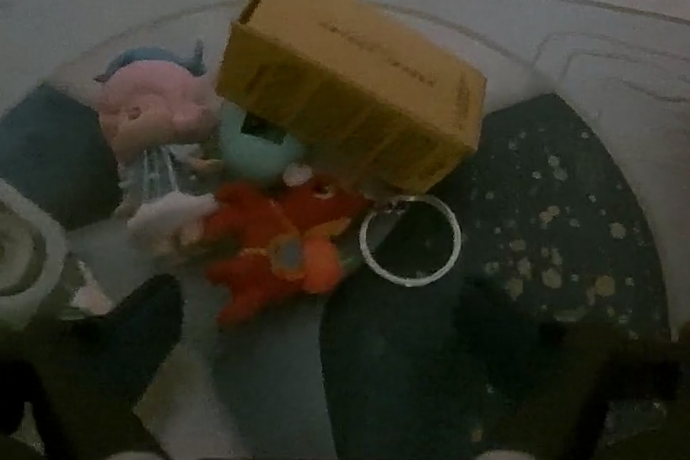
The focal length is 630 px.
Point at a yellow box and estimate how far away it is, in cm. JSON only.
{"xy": [315, 57], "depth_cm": 15.5}
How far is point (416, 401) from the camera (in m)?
0.15
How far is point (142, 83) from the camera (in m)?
0.18
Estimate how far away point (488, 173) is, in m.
0.19
